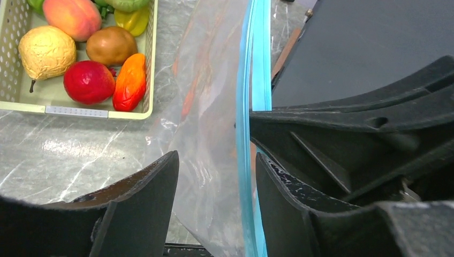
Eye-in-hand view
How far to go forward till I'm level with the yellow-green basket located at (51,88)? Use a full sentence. Along where the gripper points, the separation between its tips and the yellow-green basket is 220 mm.
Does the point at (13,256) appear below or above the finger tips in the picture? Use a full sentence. The point at (13,256) appears below the finger tips in the picture.
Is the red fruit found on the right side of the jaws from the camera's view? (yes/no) No
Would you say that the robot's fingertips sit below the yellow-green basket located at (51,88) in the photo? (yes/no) Yes.
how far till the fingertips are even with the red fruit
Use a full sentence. The gripper's remaining advance to be level with the red fruit is 204 mm.
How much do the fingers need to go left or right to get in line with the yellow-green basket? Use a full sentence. In the left-right direction, the yellow-green basket is displaced from the claw by 298 mm left.
